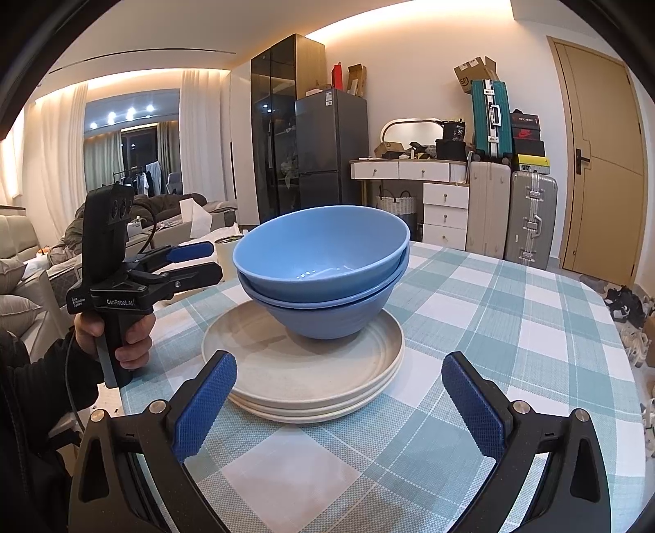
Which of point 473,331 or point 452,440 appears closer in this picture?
point 452,440

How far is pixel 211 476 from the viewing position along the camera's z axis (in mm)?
130

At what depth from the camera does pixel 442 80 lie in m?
1.644

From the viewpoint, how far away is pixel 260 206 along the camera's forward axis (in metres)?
3.370

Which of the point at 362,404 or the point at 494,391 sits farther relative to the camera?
the point at 362,404

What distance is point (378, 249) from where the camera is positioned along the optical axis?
0.269m

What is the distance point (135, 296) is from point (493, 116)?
2047mm

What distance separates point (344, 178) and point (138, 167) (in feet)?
13.507

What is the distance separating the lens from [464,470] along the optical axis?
12.9 cm

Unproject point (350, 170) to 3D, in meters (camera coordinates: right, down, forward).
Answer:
(0.108, -1.112, 2.298)

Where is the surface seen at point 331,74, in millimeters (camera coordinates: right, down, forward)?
(-91, -2408, 2159)

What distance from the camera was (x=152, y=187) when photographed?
11.447 feet

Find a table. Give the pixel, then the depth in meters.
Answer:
(512, 328), 0.280 meters

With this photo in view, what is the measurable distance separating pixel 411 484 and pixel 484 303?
30.3cm

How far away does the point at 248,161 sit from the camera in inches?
119.64

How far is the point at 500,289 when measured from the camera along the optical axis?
1.254 feet

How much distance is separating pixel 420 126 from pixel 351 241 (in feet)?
7.382

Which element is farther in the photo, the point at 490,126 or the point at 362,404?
the point at 490,126
